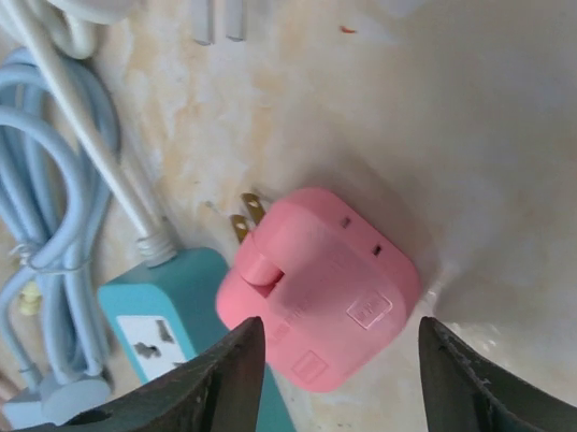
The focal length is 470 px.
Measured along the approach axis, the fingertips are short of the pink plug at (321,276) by 0.9 centimeters.
